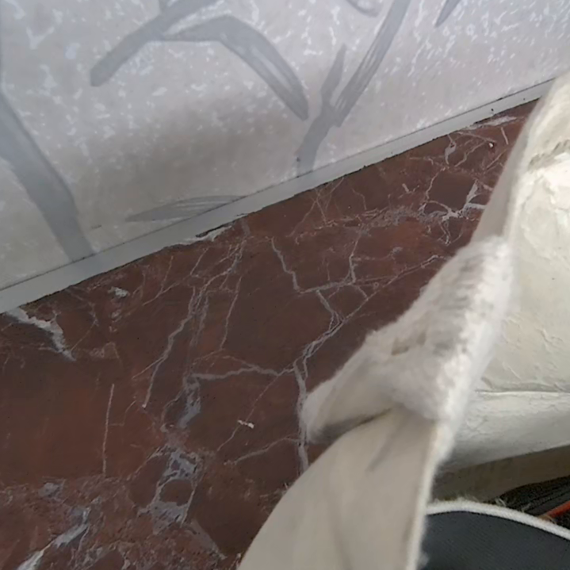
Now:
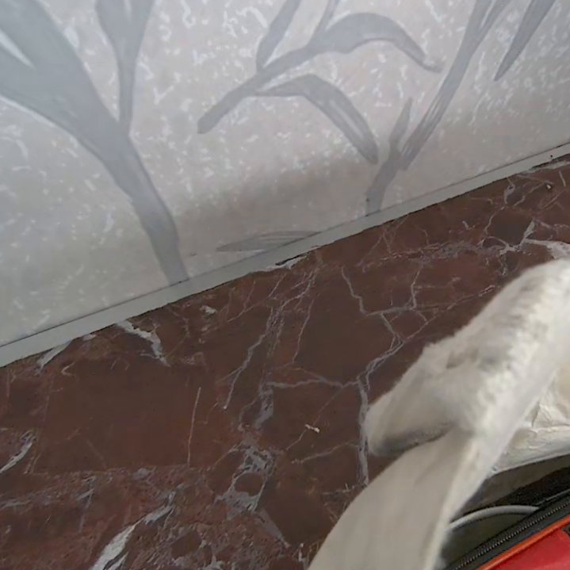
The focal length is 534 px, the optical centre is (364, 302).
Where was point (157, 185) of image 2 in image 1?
[43, 148]
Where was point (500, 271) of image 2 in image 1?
[443, 239]
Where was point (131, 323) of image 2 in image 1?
[25, 311]
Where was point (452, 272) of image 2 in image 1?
[392, 241]
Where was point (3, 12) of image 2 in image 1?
out of view
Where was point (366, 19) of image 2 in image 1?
out of view
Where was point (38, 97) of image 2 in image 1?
out of view
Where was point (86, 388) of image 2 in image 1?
out of view
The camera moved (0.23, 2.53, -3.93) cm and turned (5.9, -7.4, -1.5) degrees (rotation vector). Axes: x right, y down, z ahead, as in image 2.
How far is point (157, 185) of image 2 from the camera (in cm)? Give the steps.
In image 1: (43, 148)
Lens distortion: small, but non-square pixels can throw off triangulation
Depth ≈ 42.8 cm
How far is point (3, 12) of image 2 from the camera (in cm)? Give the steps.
In image 1: out of view, so can't triangulate
Depth ≈ 30.6 cm
